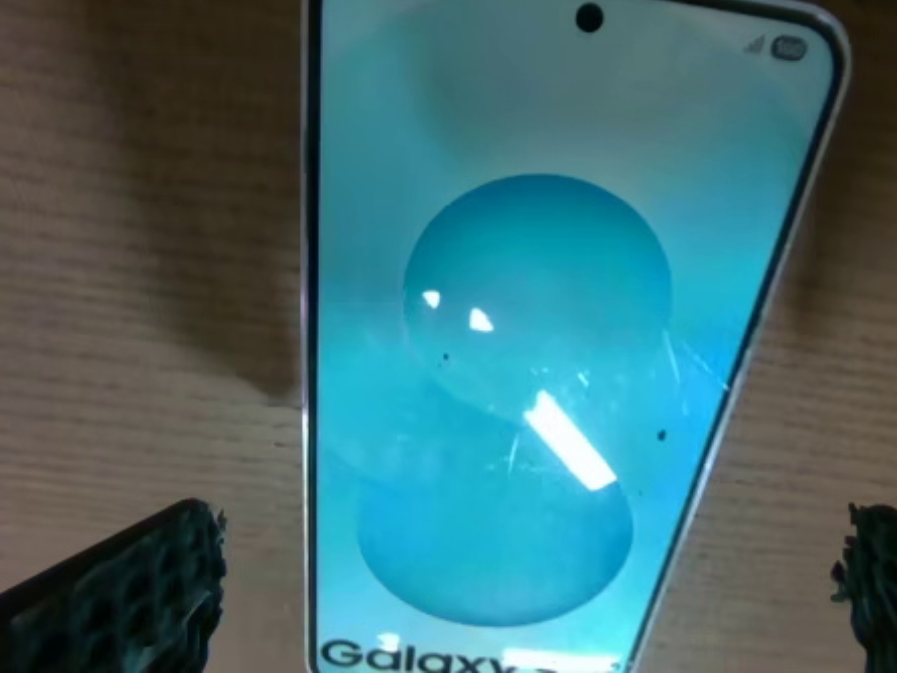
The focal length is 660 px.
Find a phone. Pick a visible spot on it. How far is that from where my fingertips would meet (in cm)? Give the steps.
Where the fingertips would meet: at (524, 543), depth ≈ 9.5 cm
Phone: at (569, 119), depth ≈ 8.8 cm
Forward = object depth - fingertip depth = 8.8 - 9.5 = -0.7 cm
Right of the fingertips ≈ 0.6 cm
Down from the fingertips ≈ -5.9 cm
Distance = sqrt(forward^2 + right^2 + down^2) = sqrt((-0.7)^2 + 0.6^2 + (-5.9)^2) = 6.0 cm
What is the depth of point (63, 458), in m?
0.118
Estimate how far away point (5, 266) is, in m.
0.100
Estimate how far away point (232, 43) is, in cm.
8.8
